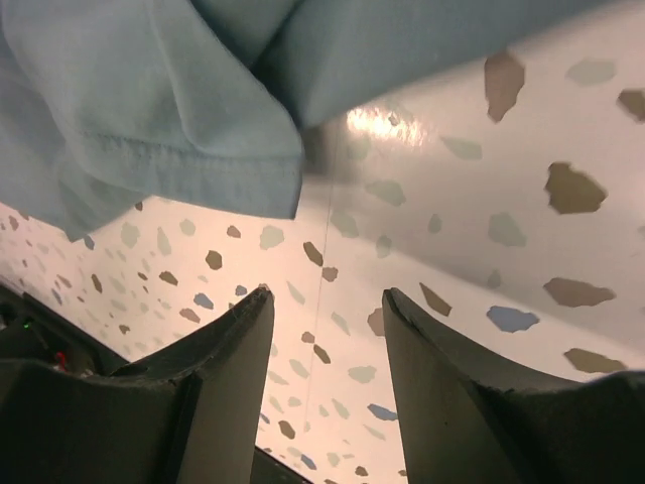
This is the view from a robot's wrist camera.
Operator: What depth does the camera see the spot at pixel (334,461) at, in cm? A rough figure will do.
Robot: ~28 centimetres.
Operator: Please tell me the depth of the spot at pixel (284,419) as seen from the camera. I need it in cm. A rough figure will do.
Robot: ~28 centimetres.
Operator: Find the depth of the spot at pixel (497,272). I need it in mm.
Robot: ~151 millimetres.
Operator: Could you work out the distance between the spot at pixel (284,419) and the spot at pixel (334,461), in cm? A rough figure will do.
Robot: ~4 centimetres.
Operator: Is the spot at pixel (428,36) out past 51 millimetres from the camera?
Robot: Yes.
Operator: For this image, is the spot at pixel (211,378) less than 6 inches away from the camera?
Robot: Yes.
